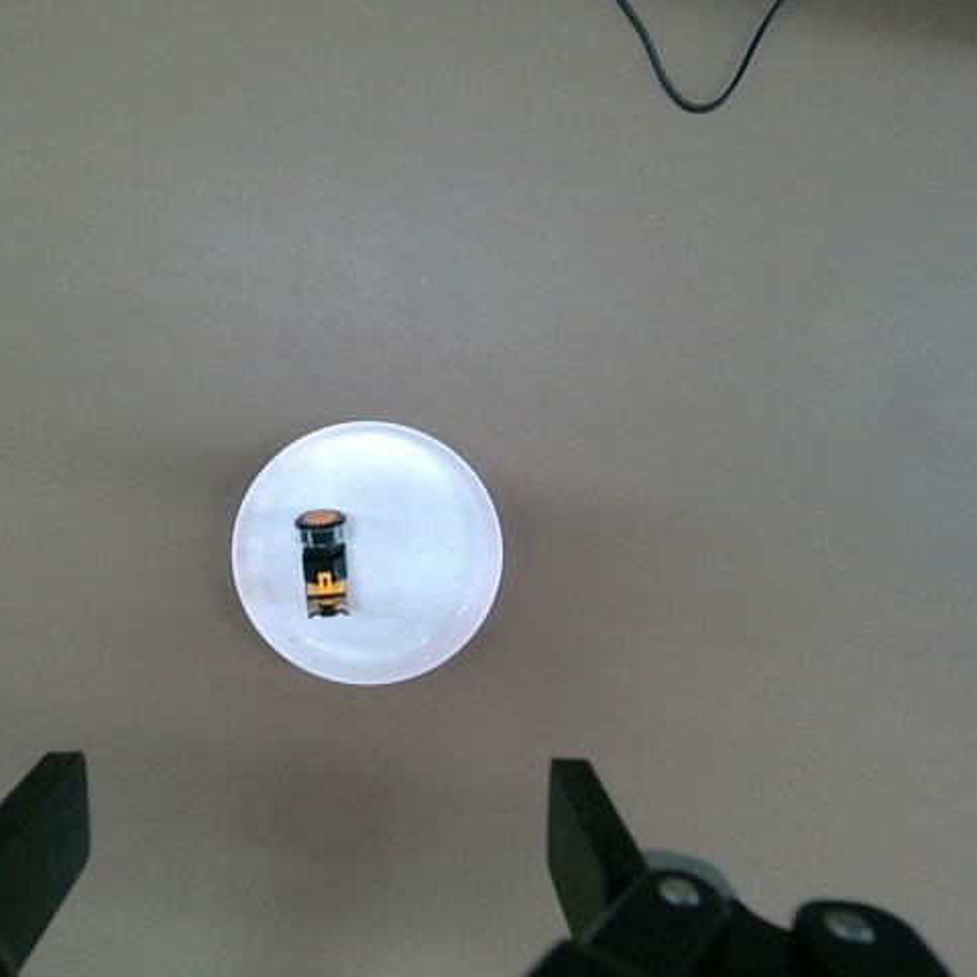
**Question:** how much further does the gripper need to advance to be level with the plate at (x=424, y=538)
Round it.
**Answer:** 0.39 meters

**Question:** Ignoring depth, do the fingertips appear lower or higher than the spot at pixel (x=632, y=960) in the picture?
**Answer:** higher

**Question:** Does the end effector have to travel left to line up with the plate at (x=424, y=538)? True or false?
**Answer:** false

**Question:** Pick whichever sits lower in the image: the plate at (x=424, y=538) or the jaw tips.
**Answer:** the jaw tips

